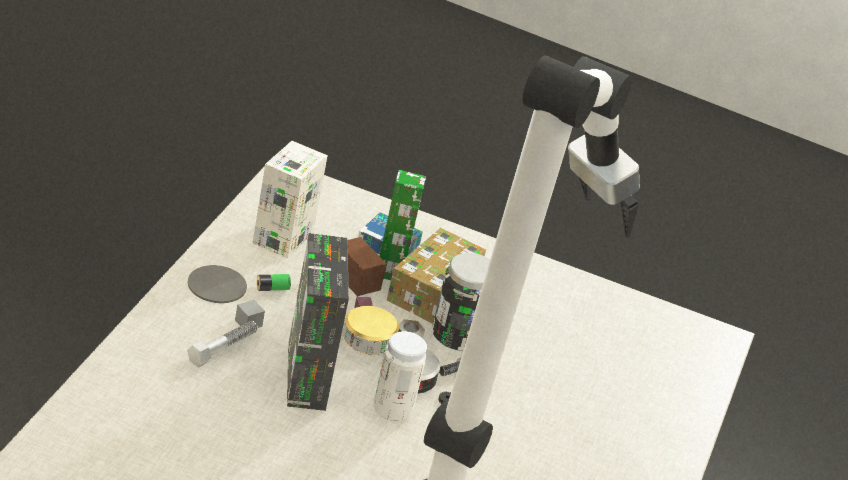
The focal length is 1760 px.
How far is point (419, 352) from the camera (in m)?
2.52
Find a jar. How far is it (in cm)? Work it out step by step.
Pixel: (400, 376)
Endpoints: (390, 419), (410, 332)
Span in the image = √((410 - 390)² + (419 - 332)²) = 89 px
Real span ≈ 13.5 cm
Depth = focal length · real span / span in the image = 1760 · 13.5 / 89 = 267.0 cm
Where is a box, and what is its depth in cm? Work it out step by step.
Pixel: (317, 321)
Endpoints: (302, 407), (334, 236)
Span in the image = √((334 - 302)² + (407 - 236)²) = 174 px
Real span ≈ 25.4 cm
Depth = focal length · real span / span in the image = 1760 · 25.4 / 174 = 256.9 cm
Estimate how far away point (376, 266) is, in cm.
280.2
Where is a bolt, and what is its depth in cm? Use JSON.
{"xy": [218, 344], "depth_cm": 262.0}
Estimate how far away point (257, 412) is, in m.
2.55
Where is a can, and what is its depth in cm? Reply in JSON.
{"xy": [369, 329], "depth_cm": 269.8}
